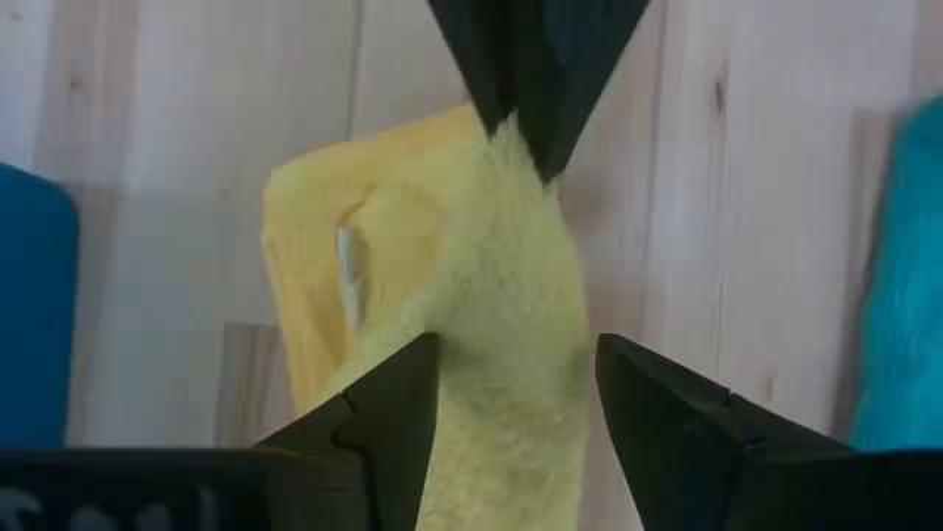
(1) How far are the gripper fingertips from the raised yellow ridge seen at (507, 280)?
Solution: about 1.9 cm
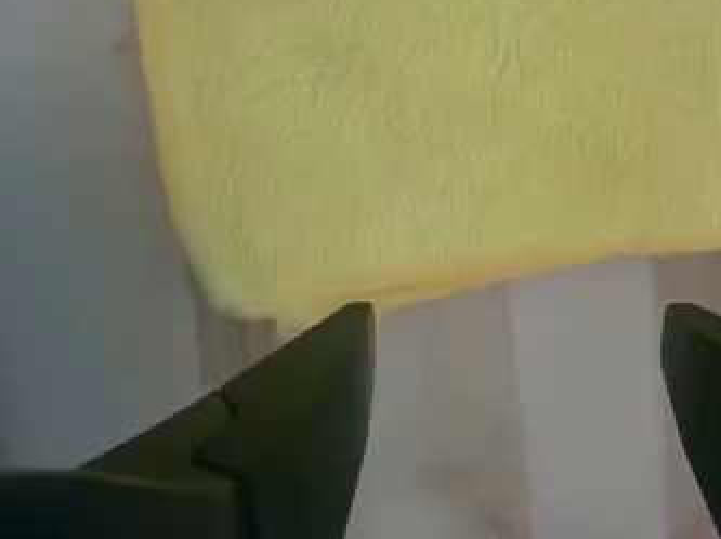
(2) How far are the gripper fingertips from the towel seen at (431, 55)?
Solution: about 9.1 cm
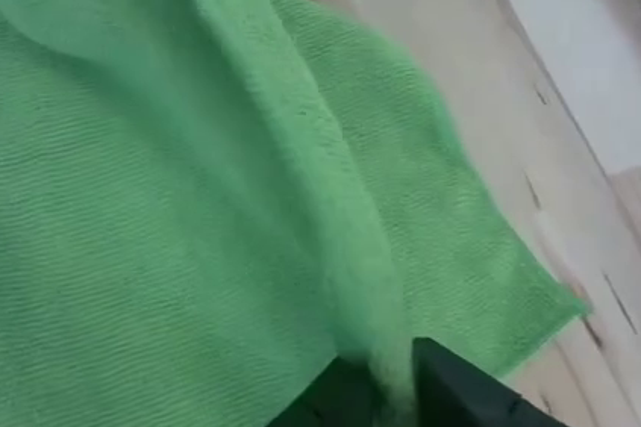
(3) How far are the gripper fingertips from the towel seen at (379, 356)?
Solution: about 1.8 cm
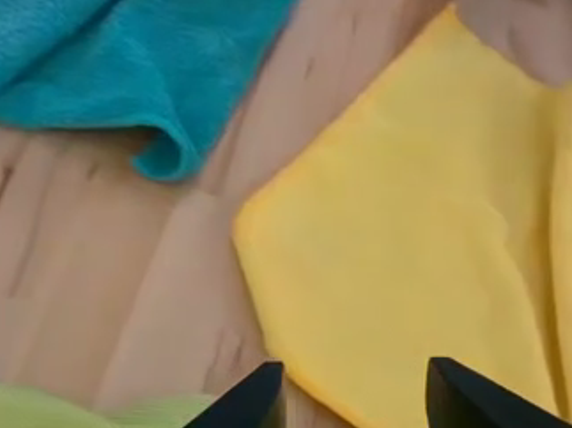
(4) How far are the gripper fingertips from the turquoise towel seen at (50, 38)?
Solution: about 28.7 cm
